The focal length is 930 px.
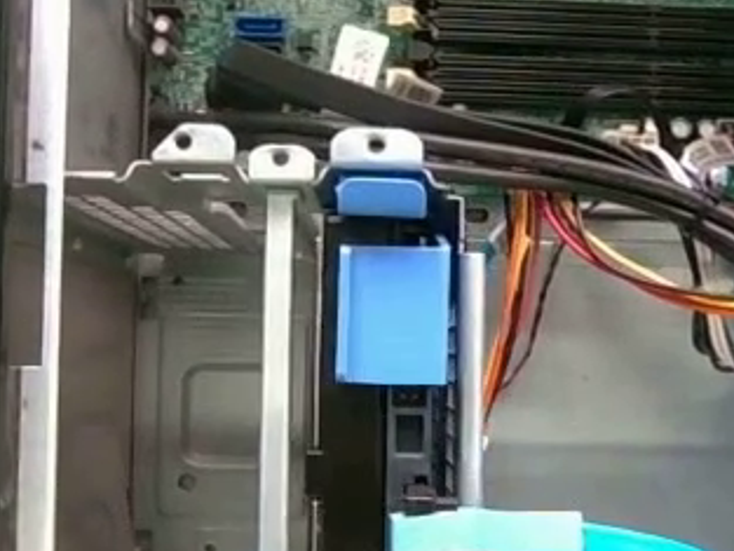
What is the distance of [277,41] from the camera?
0.32 meters

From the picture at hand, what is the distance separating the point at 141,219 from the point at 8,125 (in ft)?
0.26

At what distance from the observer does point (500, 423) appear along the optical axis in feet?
1.08

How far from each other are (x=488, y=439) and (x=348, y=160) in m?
0.18

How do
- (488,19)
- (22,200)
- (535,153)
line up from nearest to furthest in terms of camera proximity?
(22,200)
(535,153)
(488,19)

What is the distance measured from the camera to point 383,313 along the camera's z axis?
175mm

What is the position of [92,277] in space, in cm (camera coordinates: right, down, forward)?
(-7.9, 0.1, 27.3)

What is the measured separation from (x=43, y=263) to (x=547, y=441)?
213 millimetres

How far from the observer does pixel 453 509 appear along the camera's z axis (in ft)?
0.55

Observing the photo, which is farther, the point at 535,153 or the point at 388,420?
the point at 535,153

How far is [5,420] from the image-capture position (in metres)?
0.16

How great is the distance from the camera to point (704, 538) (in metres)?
0.33

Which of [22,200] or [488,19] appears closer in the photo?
[22,200]

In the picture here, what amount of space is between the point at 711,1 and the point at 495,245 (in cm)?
13.4

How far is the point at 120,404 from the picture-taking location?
30.9 cm

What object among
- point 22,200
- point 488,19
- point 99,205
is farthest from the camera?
point 488,19

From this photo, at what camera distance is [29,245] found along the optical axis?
16.6cm

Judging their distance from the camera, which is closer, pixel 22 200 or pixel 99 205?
pixel 22 200

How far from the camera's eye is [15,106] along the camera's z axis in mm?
165

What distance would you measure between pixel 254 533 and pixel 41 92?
0.20 meters

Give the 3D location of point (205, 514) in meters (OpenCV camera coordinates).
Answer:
(-0.056, 0.084, 0.324)

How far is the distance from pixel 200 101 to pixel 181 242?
53 millimetres

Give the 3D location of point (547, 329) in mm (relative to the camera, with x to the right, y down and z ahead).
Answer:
(66, 20, 334)
